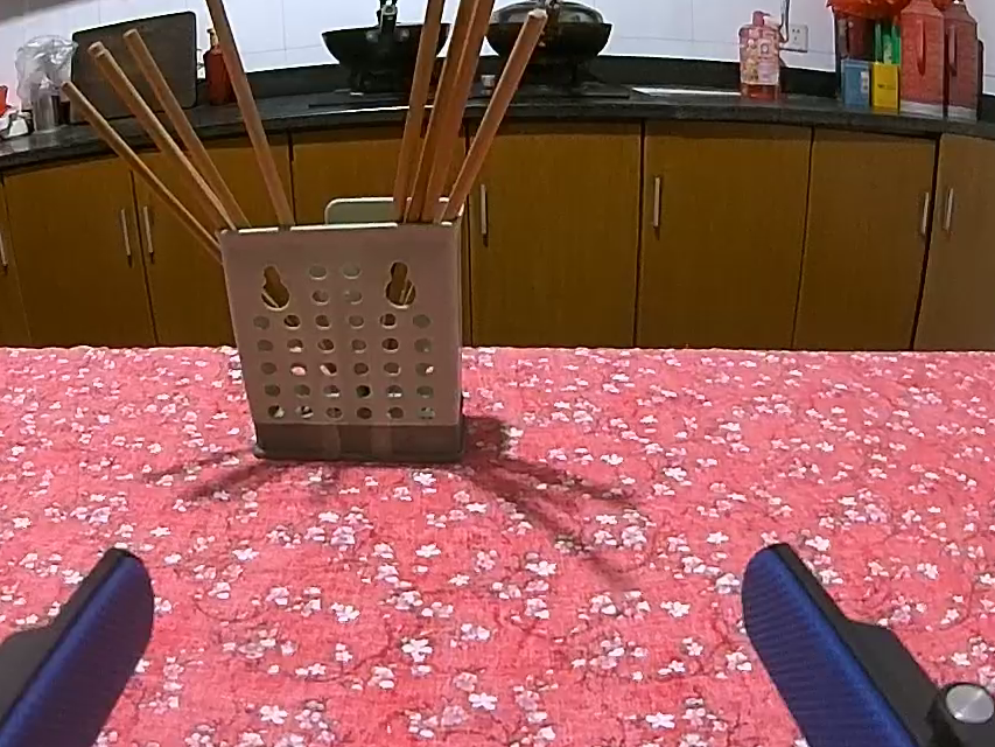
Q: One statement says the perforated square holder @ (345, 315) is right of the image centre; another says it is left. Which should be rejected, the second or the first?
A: the first
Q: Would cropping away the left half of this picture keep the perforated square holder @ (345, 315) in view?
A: no
